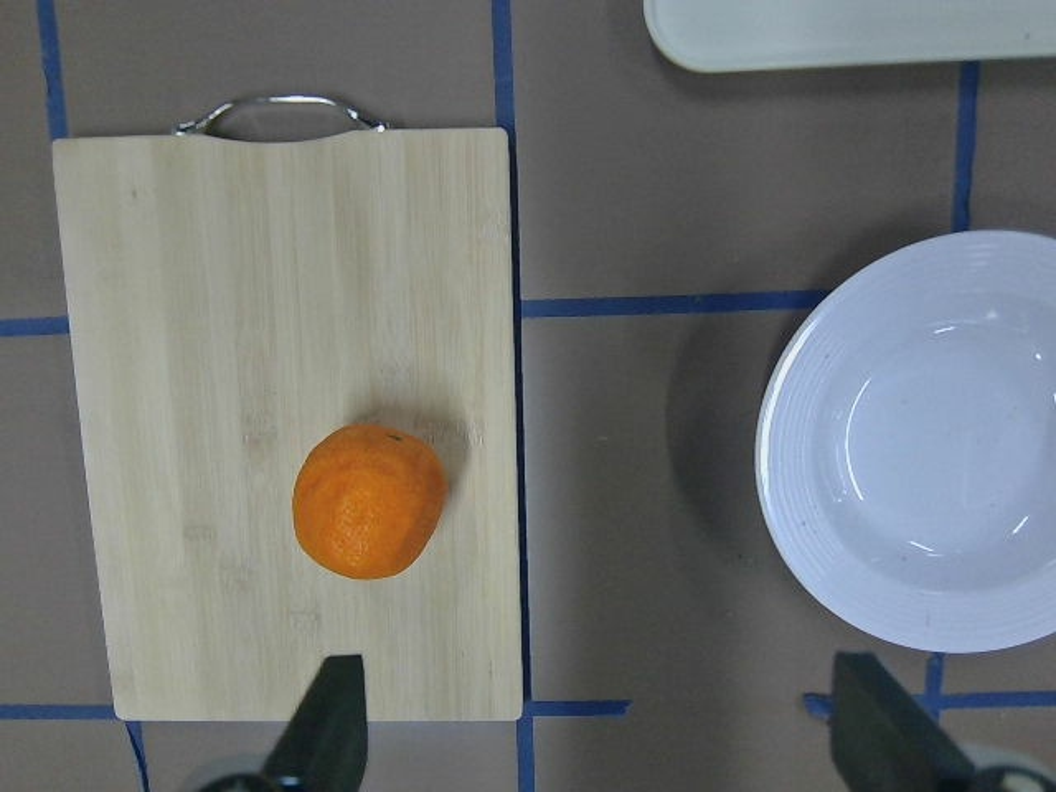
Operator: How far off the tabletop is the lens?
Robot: The camera is at 42.0 cm.
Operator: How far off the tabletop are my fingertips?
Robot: I'd estimate 27.2 cm.
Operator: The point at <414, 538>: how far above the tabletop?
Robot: It's 6.2 cm up.
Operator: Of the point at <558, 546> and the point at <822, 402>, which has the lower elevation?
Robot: It's the point at <558, 546>.
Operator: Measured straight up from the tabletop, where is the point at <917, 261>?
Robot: Its height is 3.0 cm.
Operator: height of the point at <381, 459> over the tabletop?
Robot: It's 5.8 cm up.
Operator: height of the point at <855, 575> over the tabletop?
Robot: It's 2.5 cm up.
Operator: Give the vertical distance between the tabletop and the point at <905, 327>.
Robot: Its height is 1.8 cm.
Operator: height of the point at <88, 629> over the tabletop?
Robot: Its height is 0.0 cm.
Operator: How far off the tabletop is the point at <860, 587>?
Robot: It's 2.6 cm up.
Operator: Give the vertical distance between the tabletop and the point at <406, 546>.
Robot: It's 6.6 cm up.
